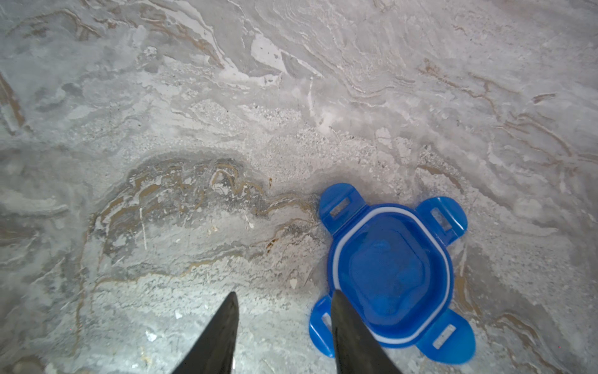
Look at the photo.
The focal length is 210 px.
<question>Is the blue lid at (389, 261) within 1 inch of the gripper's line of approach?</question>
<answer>No</answer>
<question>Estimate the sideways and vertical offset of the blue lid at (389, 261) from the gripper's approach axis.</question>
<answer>7.2 centimeters right / 2.5 centimeters down</answer>
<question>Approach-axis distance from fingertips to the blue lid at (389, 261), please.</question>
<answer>4.9 centimeters</answer>
